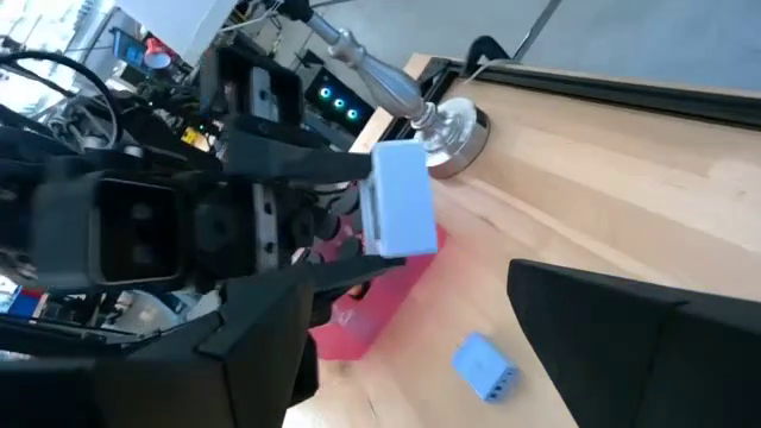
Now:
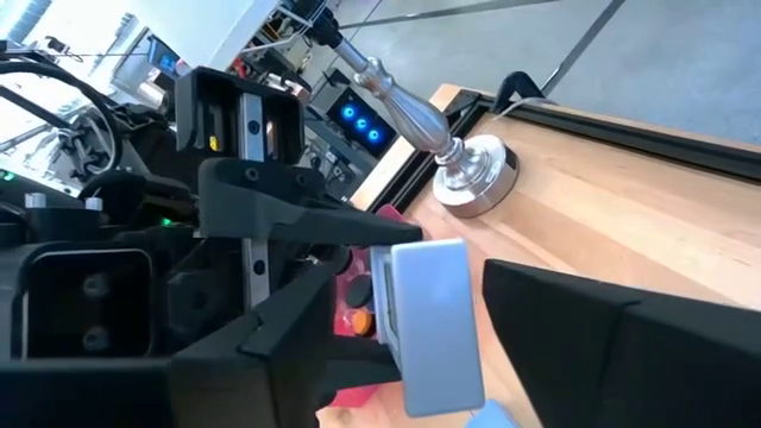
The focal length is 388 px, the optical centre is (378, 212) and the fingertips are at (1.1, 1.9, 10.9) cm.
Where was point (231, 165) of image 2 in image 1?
[247, 120]
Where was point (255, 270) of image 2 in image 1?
[264, 210]
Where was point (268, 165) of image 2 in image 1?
[275, 124]
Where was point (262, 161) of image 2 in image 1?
[270, 120]
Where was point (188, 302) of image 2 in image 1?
[212, 229]
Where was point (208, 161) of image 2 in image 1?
[230, 116]
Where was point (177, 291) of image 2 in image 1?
[203, 220]
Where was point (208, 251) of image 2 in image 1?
[226, 192]
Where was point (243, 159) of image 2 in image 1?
[256, 117]
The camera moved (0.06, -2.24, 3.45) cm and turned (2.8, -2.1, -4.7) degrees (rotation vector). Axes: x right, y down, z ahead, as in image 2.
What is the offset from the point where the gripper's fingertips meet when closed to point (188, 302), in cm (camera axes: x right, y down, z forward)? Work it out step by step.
Match in image 1: (212, 229)
Lens distortion: small
With the camera's turn undone = (212, 229) rotated by (-2.8, 2.1, 4.7) degrees = (227, 235)
Parallax in y = 235 - 302 = -67 px
Pixels from centre = 235 - 212 = 23 px
Depth = (focal length * move down - pixels from centre * move ahead) / parallax = (388 * (-2.24) - 23 * 3.45) / (-67) = (-869.12 - 79.35) / (-67) = -948.47 / (-67) = 14.2 cm
Right of the camera = (x - centre x) * depth / focal length = (188 - 378) * 14.2 / 388 = -7.0 cm
Down from the camera = (y - centre y) * depth / focal length = (302 - 212) * 14.2 / 388 = 3.3 cm
From the fingertips = (right, down, depth) - fingertips = (-7.0, 3.3, 14.2) - (1.1, 1.9, 10.9) = (-8.1, 1.4, 3.3) cm
Between the fingers? no
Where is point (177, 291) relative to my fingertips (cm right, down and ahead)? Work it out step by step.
Match in image 1: (203, 220)
Lens distortion: small
With the camera's turn undone = (203, 220) rotated by (-2.8, 2.1, 4.7) degrees = (219, 225)
Parallax in y = 225 - 291 = -66 px
Pixels from centre = 225 - 212 = 13 px
Depth = (focal length * move down - pixels from centre * move ahead) / parallax = (388 * (-2.24) - 13 * 3.45) / (-66) = (-869.12 - 44.85) / (-66) = -913.97 / (-66) = 13.8 cm
Right of the camera = (x - centre x) * depth / focal length = (177 - 378) * 13.8 / 388 = -7.1 cm
Down from the camera = (y - centre y) * depth / focal length = (291 - 212) * 13.8 / 388 = 2.8 cm
From the fingertips = (right, down, depth) - fingertips = (-7.1, 2.8, 13.8) - (1.1, 1.9, 10.9) = (-8.2, 0.9, 2.9) cm
Between the fingers? no
